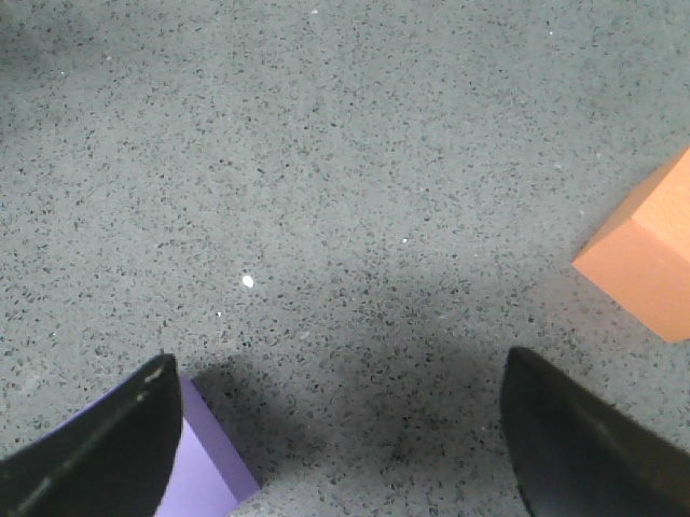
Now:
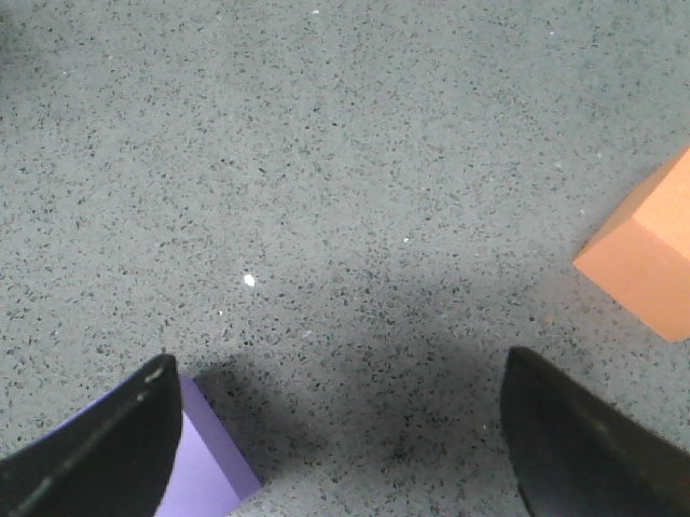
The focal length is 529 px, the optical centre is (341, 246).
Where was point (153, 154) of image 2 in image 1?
[151, 155]
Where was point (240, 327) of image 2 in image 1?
[239, 329]
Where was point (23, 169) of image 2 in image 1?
[21, 170]
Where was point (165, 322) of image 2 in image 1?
[163, 323]
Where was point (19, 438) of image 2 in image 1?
[17, 440]
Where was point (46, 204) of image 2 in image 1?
[45, 204]
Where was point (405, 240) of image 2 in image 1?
[404, 241]
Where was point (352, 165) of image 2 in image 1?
[350, 165]
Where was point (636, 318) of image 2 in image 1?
[636, 319]
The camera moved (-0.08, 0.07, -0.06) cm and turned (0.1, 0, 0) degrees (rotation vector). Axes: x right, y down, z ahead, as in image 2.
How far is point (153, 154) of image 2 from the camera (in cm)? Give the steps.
Same point in image 1: (151, 155)
Lens distortion: small
Corrected for the turn = (151, 155) rotated by (-0.1, 0, 0) degrees = (151, 156)
Disparity in x = 151 − 153 = -2 px, too small to triangulate
Depth ≈ 29.4 cm
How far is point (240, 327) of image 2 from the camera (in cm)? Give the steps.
Same point in image 1: (239, 329)
Lens distortion: small
Corrected for the turn = (239, 329) rotated by (-0.1, 0, 0) degrees = (239, 330)
Disparity in y = 330 − 327 = 3 px, too small to triangulate
Depth ≈ 26.2 cm
